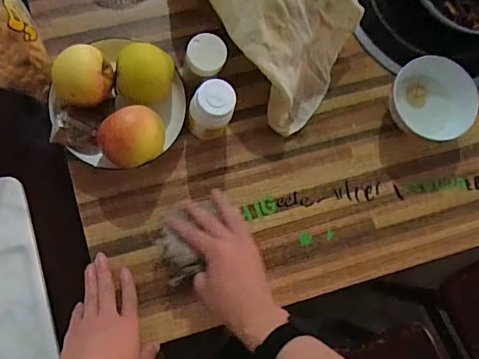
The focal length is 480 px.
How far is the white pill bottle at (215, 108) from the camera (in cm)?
59.8
